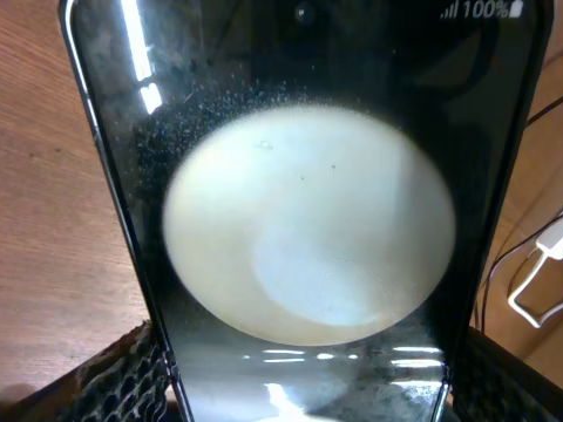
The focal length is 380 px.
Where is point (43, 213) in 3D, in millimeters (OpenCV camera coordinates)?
(-134, 2, 227)

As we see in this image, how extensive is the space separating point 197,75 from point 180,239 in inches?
1.26

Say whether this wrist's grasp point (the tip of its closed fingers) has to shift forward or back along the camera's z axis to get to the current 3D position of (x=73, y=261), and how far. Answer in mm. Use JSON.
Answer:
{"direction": "forward", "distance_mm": 156}

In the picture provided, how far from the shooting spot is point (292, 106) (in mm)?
66

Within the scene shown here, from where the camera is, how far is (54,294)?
0.259m

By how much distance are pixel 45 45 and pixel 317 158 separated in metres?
0.175

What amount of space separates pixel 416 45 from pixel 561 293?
2.616ft

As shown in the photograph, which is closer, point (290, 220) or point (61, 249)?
point (290, 220)

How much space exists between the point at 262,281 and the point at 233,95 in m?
0.038

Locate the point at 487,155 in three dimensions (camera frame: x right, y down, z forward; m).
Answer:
(0.037, -0.010, 0.066)

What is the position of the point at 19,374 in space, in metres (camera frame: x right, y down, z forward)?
(-0.185, 0.116, 0.286)

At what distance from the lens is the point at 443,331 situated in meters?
0.085

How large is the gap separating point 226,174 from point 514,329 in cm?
76.5

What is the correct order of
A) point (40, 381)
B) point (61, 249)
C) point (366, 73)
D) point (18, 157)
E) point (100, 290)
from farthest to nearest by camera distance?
point (40, 381), point (100, 290), point (61, 249), point (18, 157), point (366, 73)

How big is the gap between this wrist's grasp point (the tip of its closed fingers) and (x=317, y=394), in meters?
0.014

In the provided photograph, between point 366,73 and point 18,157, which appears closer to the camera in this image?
point 366,73

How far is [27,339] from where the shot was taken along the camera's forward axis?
0.272 m

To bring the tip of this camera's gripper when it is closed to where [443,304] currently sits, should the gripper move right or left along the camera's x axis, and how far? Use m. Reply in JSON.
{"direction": "right", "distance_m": 0.028}

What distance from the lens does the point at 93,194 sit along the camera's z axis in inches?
9.10

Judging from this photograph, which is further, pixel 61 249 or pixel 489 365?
pixel 61 249

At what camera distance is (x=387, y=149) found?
6.8 cm

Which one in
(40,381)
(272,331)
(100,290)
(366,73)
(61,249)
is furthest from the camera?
(40,381)

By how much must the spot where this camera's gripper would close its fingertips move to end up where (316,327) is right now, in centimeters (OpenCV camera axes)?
(0.0, -0.7, -0.8)

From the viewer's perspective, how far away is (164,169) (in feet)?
0.237

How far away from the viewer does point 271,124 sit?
0.068 metres

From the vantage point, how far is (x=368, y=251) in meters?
0.077

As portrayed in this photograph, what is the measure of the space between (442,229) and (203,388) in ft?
0.232
